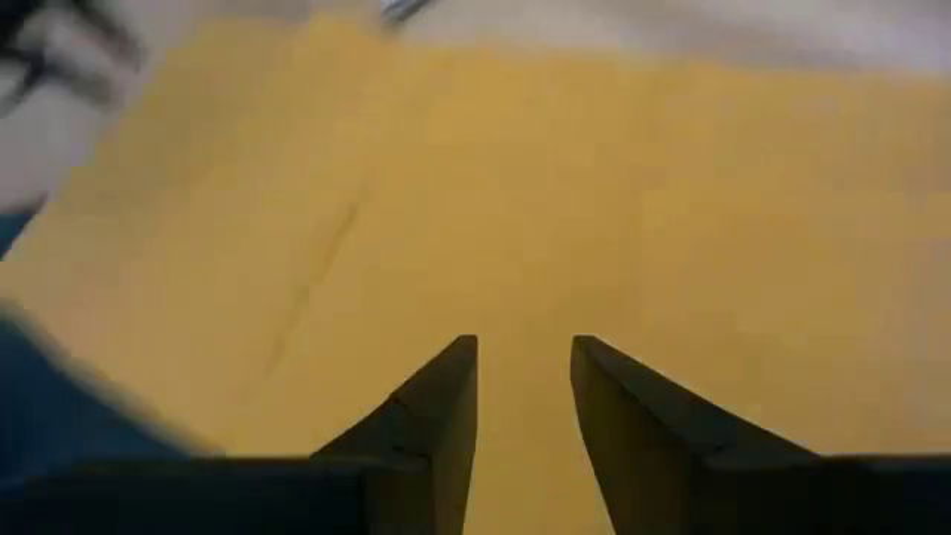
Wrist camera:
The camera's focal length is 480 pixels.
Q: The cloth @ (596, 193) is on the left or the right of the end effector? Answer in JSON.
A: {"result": "right"}
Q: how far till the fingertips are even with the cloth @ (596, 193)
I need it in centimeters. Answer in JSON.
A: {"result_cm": 10.0}
